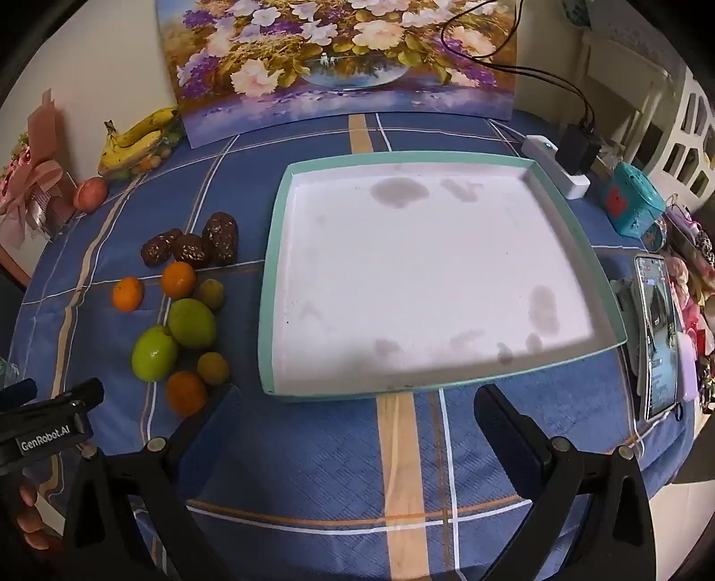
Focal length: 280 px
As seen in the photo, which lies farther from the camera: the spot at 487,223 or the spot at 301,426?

The spot at 487,223.

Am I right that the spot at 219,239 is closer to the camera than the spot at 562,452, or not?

No.

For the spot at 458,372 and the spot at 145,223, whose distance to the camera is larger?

The spot at 145,223.

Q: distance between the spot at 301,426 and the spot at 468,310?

150 millimeters.

